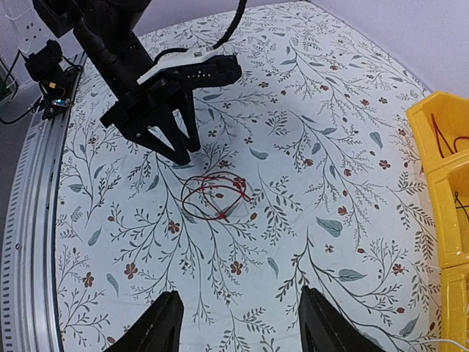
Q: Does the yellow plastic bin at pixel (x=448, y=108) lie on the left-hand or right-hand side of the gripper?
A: right
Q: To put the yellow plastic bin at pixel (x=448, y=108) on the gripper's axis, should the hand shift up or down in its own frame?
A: Up.
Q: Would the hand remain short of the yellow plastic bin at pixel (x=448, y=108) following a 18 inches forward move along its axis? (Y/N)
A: N.
